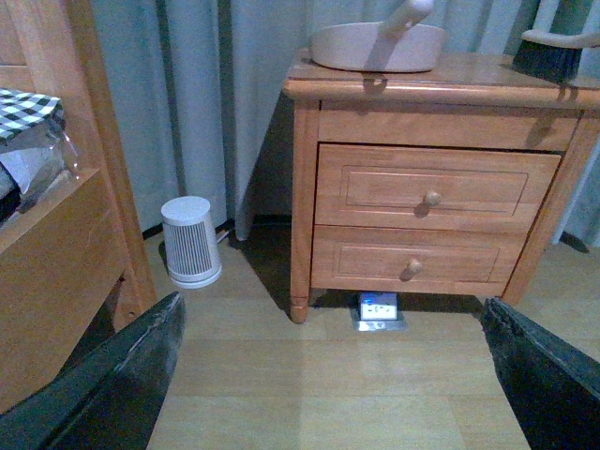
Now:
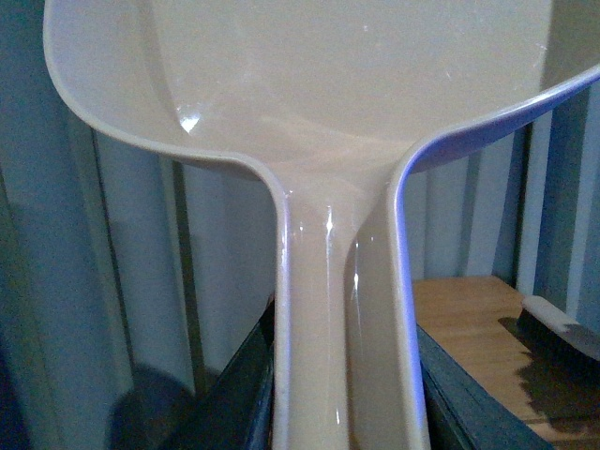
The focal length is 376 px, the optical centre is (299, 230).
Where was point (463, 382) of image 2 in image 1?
on the gripper
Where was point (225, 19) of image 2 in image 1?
out of view
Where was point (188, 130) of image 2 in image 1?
out of view
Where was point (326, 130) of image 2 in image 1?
out of view
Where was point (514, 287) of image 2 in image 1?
hidden
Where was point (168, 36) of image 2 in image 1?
out of view
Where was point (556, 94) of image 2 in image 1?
out of view
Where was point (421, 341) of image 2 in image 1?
on the gripper
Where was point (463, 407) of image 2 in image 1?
on the gripper
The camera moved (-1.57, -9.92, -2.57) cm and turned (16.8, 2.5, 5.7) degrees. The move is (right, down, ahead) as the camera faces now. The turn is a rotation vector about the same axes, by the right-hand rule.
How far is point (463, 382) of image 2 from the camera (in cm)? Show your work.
Same point in image 1: it moves with the camera, so can't triangulate
Estimated depth ~ 7.4 cm
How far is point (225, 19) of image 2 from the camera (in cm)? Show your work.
Same point in image 1: out of view, so can't triangulate
Estimated depth ~ 18.7 cm
